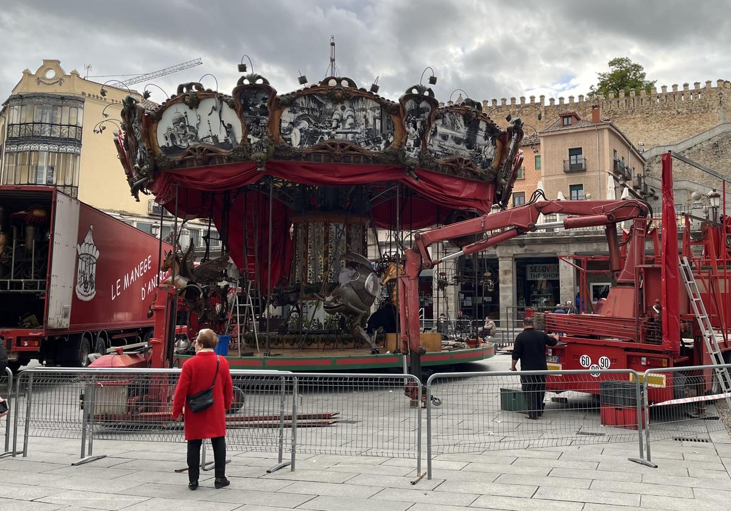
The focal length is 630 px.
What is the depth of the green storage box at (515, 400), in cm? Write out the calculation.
Opposite edges: (500, 400), (526, 400)
True size ≈ 31.3 cm
Size in the image = 526 − 500 = 26 px
Distance from the camera = focal length × true size ÷ size in the image = 630 × 31.3 ÷ 26 = 758.4 cm
